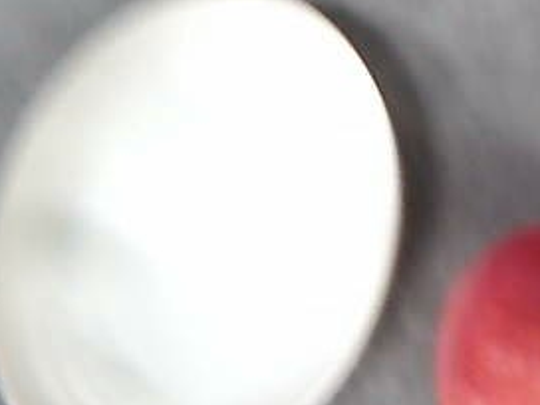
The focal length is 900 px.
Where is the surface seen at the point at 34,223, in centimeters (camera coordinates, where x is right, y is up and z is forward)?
(-11.0, -1.0, 42.7)

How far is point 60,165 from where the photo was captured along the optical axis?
426mm

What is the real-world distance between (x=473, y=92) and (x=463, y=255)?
0.064 meters

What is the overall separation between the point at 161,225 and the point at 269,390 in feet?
0.320

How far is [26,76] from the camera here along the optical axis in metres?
0.491

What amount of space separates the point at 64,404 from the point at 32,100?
17.6cm

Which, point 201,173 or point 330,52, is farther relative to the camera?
point 201,173

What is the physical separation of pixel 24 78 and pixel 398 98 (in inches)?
9.13

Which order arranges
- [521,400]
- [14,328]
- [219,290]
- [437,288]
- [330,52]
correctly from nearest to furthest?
[521,400] < [437,288] < [330,52] < [219,290] < [14,328]

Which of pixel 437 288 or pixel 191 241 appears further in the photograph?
pixel 191 241

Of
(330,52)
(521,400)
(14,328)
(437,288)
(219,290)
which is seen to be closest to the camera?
(521,400)

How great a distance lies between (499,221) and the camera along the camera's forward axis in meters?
0.308

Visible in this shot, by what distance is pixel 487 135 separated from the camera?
32.3 centimetres

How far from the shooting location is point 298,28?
357mm

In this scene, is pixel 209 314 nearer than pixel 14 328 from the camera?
Yes

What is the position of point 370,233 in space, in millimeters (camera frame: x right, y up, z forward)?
(37, -11, 332)

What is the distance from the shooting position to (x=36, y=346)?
40.3cm

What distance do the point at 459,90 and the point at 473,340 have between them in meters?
0.128

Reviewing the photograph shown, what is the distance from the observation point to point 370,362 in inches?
13.12

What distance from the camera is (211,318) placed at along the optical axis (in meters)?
0.369

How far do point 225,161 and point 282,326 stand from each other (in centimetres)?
7.9

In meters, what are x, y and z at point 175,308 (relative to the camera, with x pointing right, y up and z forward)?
(-0.039, -0.045, 0.381)

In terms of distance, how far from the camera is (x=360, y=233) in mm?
336
